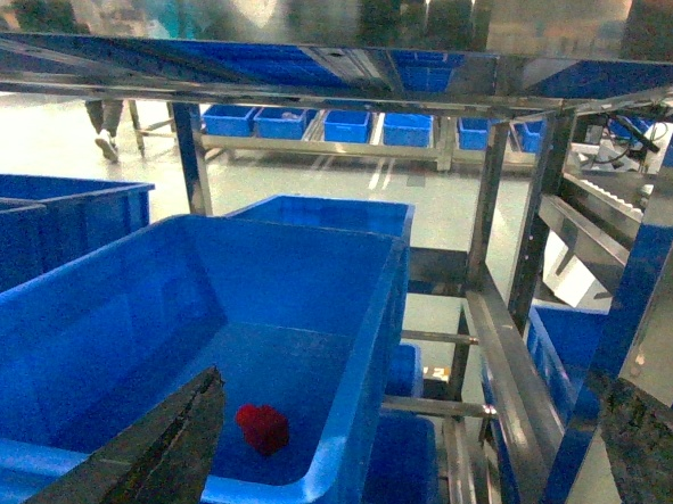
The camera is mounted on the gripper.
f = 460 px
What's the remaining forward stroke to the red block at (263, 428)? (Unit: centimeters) approx. 23.9 centimeters
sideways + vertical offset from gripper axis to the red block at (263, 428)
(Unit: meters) left 0.120 meters, down 0.278 meters
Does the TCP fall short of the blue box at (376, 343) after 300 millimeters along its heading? no
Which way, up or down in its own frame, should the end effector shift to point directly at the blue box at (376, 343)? down
